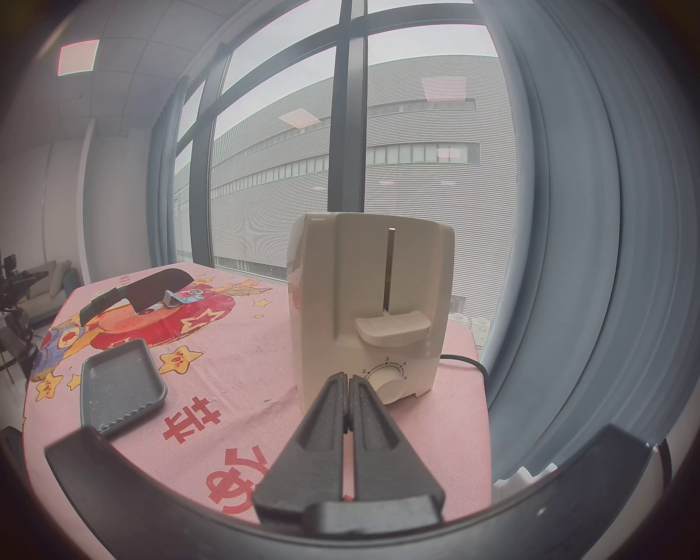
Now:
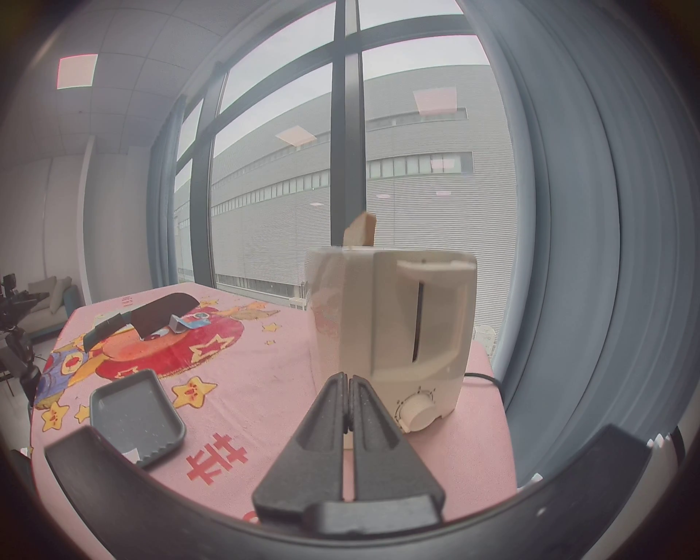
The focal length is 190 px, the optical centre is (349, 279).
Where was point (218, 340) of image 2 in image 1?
[209, 313]
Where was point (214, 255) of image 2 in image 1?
[214, 236]
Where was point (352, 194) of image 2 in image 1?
[351, 178]
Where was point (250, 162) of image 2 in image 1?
[252, 144]
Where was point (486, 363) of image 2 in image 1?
[471, 349]
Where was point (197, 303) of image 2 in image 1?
[191, 279]
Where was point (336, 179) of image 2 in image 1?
[334, 164]
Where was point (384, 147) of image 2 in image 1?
[390, 133]
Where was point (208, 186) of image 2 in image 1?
[210, 168]
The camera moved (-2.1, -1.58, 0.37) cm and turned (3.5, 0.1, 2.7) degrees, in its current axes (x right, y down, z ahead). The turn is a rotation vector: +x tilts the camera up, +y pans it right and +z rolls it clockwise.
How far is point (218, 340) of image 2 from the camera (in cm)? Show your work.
In image 1: (209, 313)
Lens distortion: too large to triangulate
Depth by eye ≈ 29.9 cm
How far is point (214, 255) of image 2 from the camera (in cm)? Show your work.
In image 1: (214, 236)
Lens distortion: too large to triangulate
Depth by eye ≈ 141.6 cm
